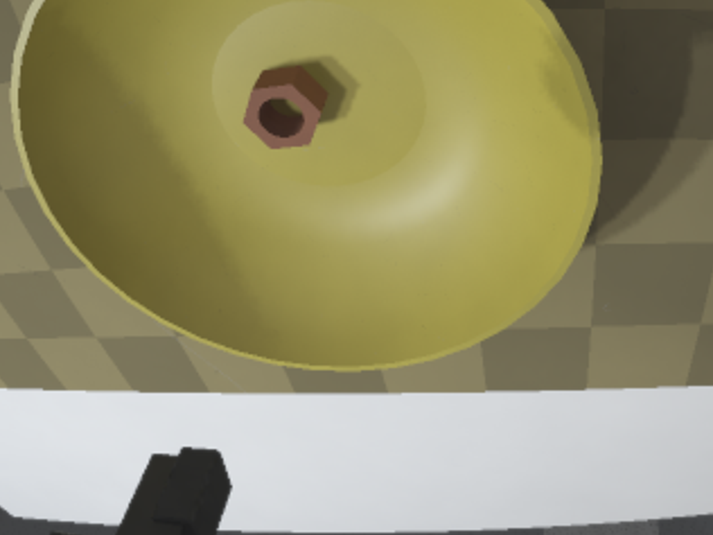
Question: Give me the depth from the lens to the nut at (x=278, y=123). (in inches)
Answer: 10.2

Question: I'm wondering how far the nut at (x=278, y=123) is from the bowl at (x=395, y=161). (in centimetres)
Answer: 4.7

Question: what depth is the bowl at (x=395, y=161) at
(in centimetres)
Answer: 27.0

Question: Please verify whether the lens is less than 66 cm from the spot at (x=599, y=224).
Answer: yes

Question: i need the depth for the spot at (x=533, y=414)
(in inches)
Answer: 15.1

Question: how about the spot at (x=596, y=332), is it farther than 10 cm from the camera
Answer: yes

